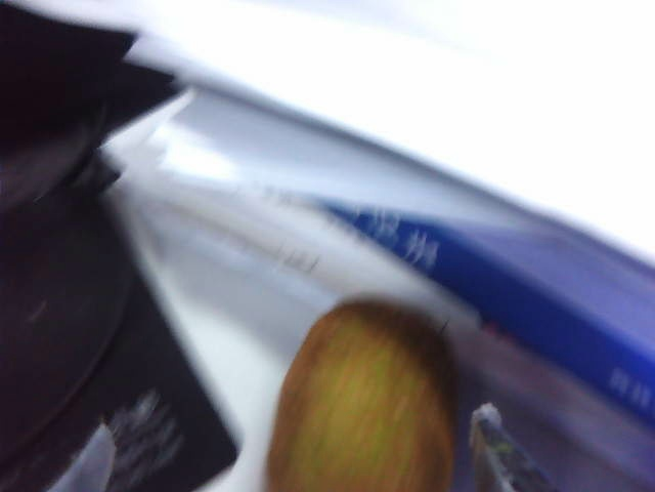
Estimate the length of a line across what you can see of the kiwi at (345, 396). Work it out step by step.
Actual span: about 5.1 cm
Endpoints: (280, 396), (455, 396)
Span in pixels = 455 - 280 = 175 px
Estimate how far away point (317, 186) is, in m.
0.151
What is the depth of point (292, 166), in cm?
15.6
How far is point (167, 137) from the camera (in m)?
0.175
